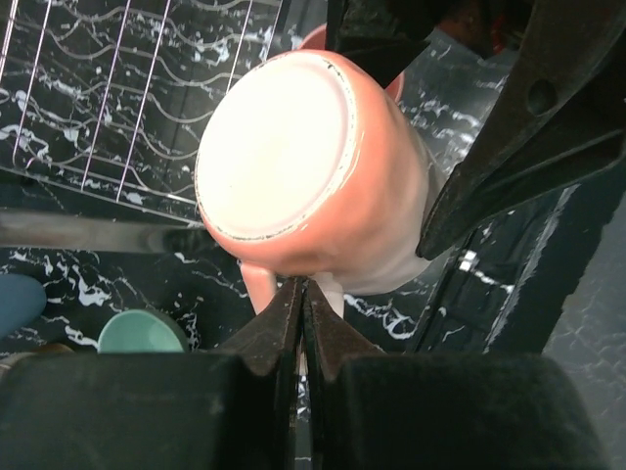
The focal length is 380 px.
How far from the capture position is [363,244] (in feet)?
0.443

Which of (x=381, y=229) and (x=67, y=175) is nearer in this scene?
(x=381, y=229)

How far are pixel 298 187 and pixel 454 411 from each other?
0.324ft

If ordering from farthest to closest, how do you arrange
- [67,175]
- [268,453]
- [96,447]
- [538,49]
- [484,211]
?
[67,175] > [484,211] > [538,49] > [268,453] > [96,447]

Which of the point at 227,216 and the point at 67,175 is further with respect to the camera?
the point at 67,175

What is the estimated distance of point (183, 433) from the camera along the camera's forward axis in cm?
3.0

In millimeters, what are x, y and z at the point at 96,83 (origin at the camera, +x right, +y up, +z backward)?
(-240, 176, -435)

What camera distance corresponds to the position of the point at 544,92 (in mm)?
101

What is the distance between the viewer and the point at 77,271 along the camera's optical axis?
0.447 meters

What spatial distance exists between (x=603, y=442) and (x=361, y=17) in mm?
491

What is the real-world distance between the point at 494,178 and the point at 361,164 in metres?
0.055

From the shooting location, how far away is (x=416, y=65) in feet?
1.324

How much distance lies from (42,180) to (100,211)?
8.0 cm

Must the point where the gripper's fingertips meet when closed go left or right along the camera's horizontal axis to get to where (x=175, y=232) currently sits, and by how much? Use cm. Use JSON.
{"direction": "left", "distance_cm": 9.7}

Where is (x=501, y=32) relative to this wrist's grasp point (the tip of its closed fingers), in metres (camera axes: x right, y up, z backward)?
(0.085, 0.106, -0.012)

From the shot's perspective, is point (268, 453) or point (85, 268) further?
point (85, 268)

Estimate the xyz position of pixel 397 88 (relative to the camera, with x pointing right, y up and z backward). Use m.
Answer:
(0.086, 0.140, -0.360)

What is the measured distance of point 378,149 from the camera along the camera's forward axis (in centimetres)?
11.8

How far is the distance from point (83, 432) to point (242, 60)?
0.446 metres

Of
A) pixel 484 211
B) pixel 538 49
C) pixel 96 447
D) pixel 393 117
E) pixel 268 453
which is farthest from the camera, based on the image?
pixel 484 211

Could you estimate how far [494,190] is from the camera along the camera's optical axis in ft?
0.473

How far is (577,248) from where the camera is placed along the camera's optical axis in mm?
396

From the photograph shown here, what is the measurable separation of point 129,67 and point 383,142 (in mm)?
417

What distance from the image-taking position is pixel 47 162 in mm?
444

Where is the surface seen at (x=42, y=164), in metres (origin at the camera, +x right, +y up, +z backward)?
(-0.309, 0.085, -0.445)

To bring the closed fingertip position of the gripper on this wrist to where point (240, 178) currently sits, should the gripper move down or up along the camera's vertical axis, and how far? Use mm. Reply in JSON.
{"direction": "up", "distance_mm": 40}

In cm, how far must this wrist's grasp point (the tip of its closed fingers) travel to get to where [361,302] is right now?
28.2
